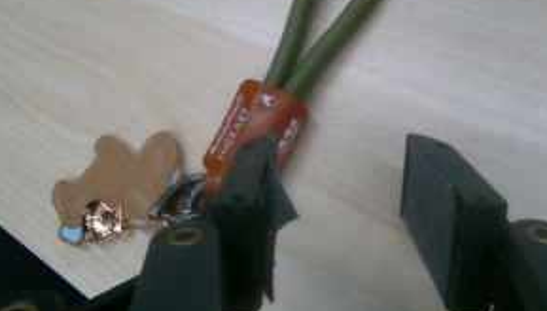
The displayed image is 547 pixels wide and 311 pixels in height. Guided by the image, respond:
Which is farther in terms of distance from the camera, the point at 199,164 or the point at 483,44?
the point at 199,164

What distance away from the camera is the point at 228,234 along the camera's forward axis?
2.85 inches

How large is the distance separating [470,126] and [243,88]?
2.80 inches

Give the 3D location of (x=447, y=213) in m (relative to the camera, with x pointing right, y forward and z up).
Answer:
(0.032, 0.073, -0.010)

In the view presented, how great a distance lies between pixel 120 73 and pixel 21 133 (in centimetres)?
5.3

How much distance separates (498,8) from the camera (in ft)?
0.401

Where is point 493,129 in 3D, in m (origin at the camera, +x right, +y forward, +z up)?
(0.065, 0.117, 0.008)

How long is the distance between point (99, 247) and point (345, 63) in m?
0.112

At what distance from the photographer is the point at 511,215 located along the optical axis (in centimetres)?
11.1

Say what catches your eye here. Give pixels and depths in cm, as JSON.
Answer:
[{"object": "orange tag", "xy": [248, 124], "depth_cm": 12.8}, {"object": "brown leather charm", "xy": [125, 171], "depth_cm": 15.8}]

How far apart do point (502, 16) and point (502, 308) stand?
3.69 inches

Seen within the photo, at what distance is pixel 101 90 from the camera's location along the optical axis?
6.82 inches

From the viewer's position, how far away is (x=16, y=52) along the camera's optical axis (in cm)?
19.6

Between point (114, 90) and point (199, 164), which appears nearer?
point (199, 164)

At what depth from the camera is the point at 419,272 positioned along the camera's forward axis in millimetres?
118

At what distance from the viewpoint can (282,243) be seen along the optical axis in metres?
0.134

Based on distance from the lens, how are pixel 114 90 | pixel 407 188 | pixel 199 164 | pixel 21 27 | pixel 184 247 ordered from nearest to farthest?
pixel 184 247 < pixel 407 188 < pixel 199 164 < pixel 114 90 < pixel 21 27

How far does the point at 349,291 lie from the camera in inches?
4.87
